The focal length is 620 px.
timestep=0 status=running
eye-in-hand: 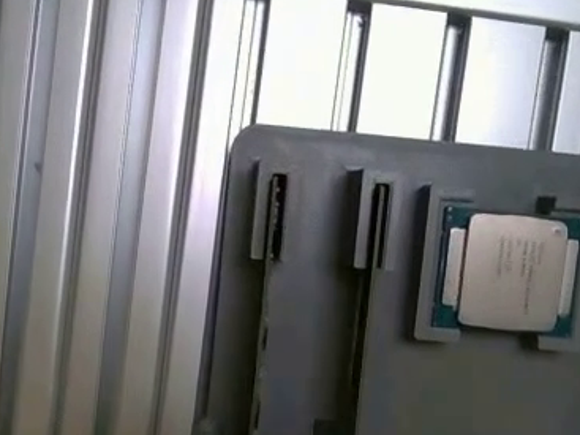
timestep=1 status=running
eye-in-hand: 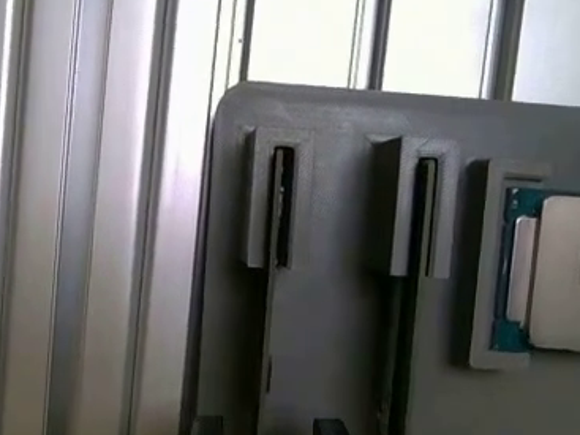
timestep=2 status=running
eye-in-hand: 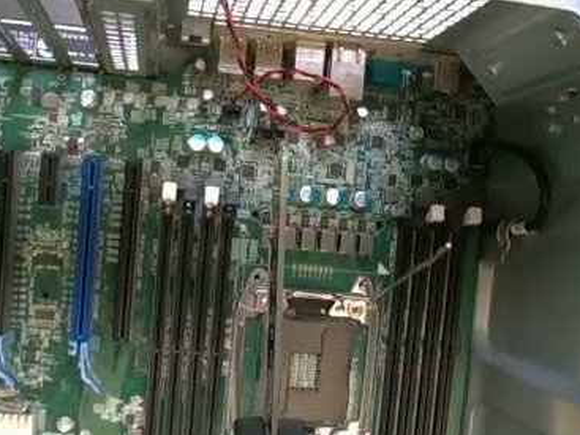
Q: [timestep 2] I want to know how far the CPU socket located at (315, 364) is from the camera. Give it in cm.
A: 33
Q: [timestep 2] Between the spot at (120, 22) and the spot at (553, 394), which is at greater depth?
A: spot at (553, 394)
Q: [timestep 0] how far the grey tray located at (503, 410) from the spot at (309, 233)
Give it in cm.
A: 10
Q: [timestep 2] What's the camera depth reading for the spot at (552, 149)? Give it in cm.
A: 31
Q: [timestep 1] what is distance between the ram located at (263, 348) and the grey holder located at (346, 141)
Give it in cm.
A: 6
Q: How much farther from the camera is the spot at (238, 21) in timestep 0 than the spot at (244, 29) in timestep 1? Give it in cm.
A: 6
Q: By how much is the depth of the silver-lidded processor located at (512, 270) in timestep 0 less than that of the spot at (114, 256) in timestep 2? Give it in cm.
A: 7
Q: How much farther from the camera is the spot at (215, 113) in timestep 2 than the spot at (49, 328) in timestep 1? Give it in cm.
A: 15
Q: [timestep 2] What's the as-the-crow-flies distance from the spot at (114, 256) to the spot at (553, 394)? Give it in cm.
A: 22
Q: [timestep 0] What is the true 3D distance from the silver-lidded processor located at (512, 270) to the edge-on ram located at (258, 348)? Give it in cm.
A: 10
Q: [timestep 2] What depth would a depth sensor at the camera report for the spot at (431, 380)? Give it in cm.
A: 35
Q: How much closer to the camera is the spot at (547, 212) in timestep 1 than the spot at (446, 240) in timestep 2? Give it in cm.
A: 17
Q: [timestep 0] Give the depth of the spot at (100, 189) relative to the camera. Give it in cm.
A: 24
